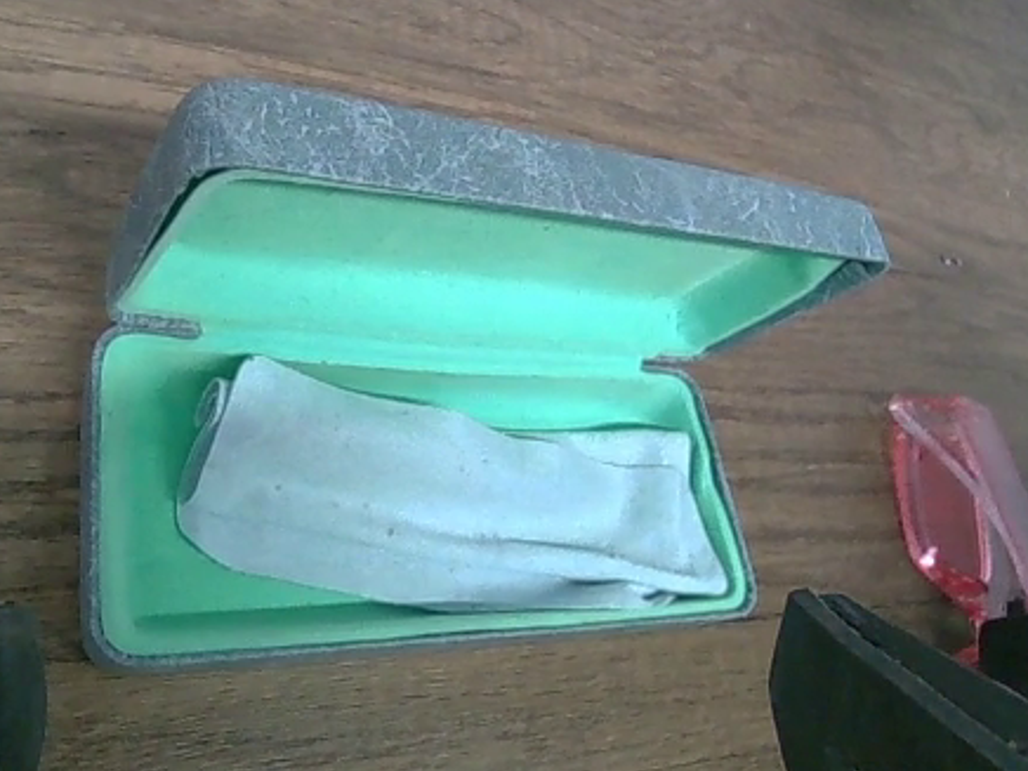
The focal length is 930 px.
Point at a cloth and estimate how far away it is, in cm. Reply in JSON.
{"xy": [317, 484], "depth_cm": 19.7}
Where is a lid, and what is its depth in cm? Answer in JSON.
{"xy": [295, 213], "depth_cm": 17.9}
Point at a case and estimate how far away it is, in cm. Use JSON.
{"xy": [517, 279], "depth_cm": 22.3}
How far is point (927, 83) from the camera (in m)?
0.452
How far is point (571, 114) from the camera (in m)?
0.312
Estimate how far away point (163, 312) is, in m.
0.187
